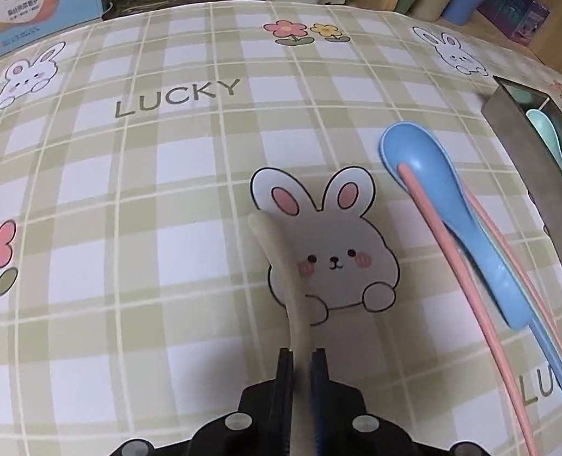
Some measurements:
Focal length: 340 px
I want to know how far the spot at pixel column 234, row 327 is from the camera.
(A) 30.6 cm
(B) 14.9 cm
(B) 14.9 cm
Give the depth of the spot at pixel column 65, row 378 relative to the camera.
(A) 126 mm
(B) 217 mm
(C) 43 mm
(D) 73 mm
(A) 126 mm
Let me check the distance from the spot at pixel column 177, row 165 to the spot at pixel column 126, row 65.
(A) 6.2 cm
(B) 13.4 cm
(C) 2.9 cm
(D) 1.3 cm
(B) 13.4 cm
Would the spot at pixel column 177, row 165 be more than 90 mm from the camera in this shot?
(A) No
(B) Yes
(B) Yes
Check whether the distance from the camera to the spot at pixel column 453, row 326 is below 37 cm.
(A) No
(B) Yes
(B) Yes
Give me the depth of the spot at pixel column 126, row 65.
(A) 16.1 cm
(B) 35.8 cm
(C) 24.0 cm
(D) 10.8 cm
(C) 24.0 cm
